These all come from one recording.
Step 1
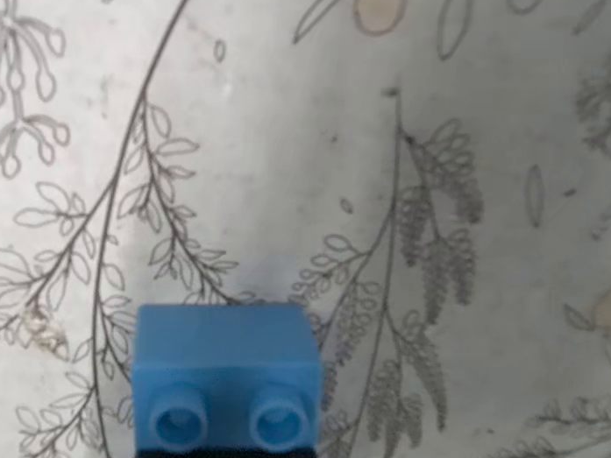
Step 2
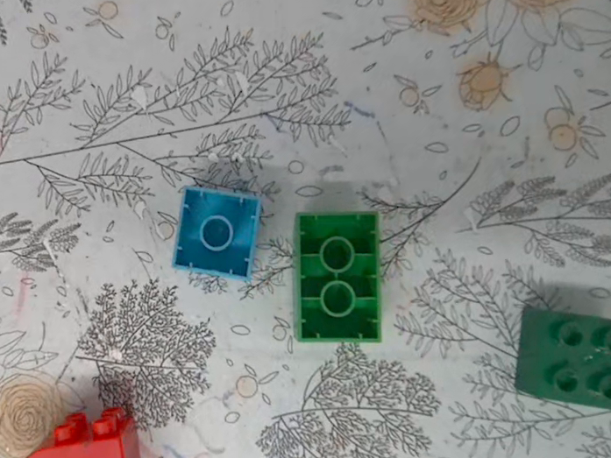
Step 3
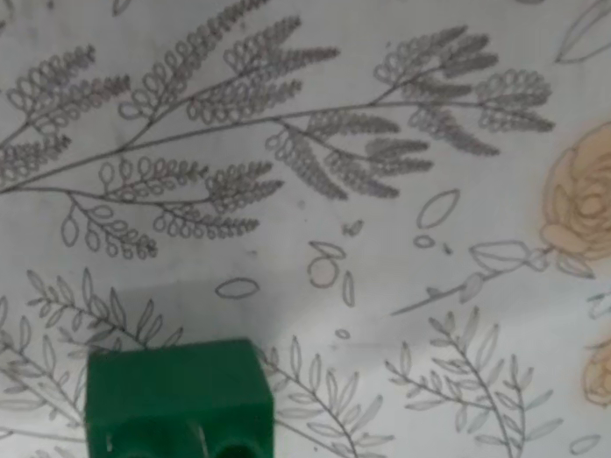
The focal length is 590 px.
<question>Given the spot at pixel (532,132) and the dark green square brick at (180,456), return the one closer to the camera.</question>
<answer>I'd say the dark green square brick at (180,456).</answer>
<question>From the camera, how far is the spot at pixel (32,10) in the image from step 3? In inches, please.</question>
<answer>Estimated at 3 inches.</answer>
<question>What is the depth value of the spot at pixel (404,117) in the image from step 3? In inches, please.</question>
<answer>It's 4 inches away.</answer>
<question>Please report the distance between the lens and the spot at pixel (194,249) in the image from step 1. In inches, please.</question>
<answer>The depth is 4 inches.</answer>
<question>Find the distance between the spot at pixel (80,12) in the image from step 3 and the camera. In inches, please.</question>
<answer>It's roughly 3 inches from the lens.</answer>
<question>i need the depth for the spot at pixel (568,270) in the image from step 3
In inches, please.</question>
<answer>Its depth is about 5 inches.</answer>
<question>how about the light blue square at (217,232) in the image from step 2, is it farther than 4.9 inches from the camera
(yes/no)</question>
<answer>yes</answer>
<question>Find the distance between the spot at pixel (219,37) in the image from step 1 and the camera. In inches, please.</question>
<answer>4 inches, roughly.</answer>
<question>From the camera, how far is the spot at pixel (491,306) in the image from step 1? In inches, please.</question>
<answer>5 inches or so.</answer>
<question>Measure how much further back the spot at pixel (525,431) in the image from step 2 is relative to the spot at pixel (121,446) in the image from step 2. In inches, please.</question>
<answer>2 inches behind.</answer>
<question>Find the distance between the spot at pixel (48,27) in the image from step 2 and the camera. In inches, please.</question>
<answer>Estimated at 10 inches.</answer>
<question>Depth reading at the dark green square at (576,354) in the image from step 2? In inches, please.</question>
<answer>Close to 10 inches.</answer>
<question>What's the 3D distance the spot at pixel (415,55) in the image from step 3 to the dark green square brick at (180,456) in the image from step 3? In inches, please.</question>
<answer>~3 inches</answer>
